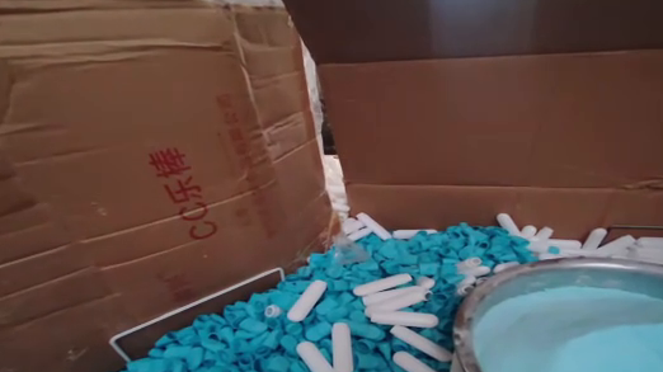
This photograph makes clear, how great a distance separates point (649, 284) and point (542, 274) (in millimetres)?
137

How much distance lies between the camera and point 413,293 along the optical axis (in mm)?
507

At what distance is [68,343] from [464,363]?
1.392 ft

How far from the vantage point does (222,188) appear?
1.565ft

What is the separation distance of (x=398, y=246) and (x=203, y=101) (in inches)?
15.31

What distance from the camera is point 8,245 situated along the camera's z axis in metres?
0.367

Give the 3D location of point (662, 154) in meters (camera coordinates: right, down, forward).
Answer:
(0.453, -0.055, 0.537)

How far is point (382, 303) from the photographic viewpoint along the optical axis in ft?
1.644

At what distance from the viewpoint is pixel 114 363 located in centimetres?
45.4

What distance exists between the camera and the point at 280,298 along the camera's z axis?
0.516 m

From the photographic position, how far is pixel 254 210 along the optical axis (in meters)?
0.525

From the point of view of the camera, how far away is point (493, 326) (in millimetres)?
429

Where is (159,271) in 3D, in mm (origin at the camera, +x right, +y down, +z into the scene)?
(-197, 133, 457)

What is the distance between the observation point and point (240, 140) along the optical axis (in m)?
0.487

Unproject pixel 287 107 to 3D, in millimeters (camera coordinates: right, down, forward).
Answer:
(-56, -130, 587)
